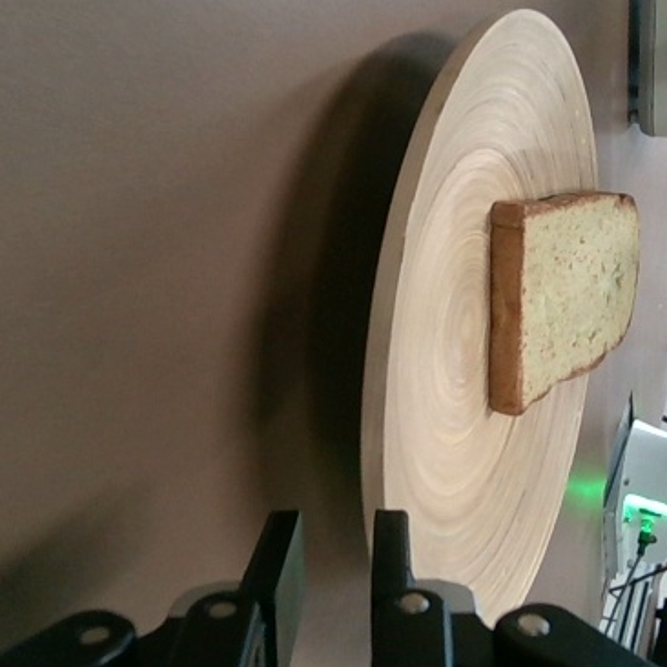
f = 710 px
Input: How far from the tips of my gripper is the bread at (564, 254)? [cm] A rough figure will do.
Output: About 26 centimetres.
